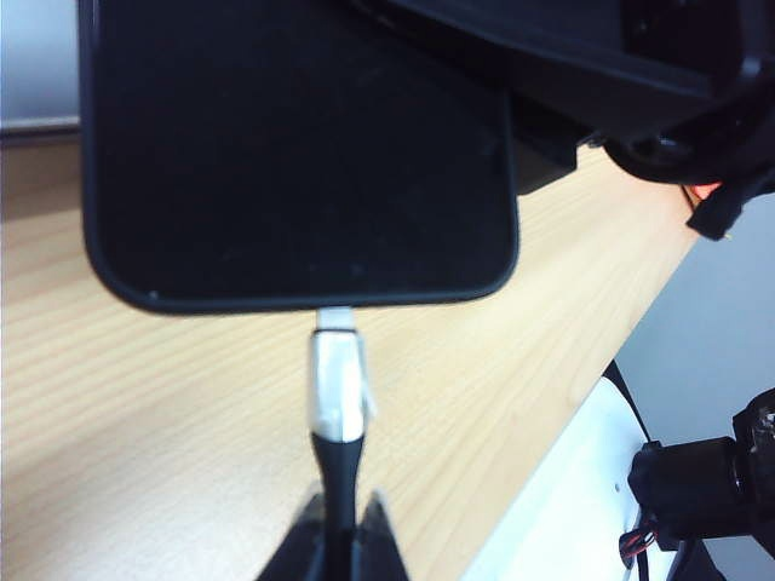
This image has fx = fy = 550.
Under 3 in from my fingertips to the phone @ (283, 157)? Format: JSON
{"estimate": true}

